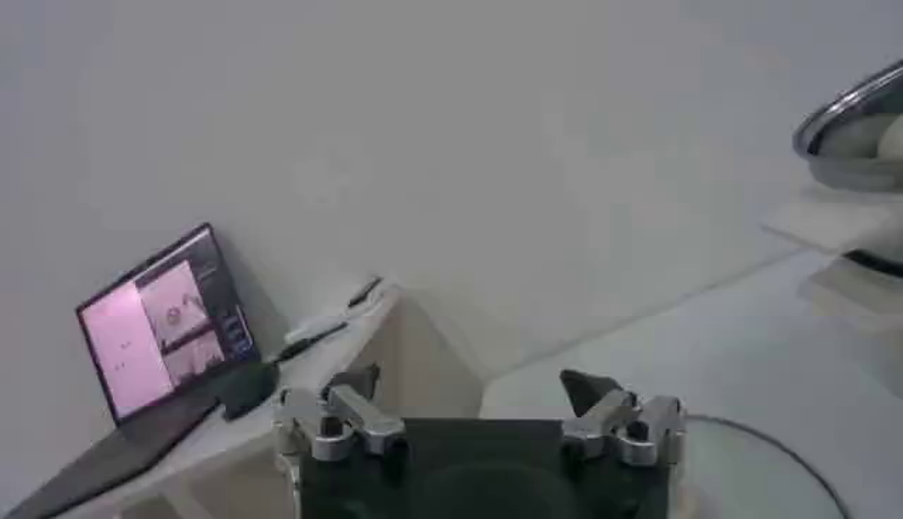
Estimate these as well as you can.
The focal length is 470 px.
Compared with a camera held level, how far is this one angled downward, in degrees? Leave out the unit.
11
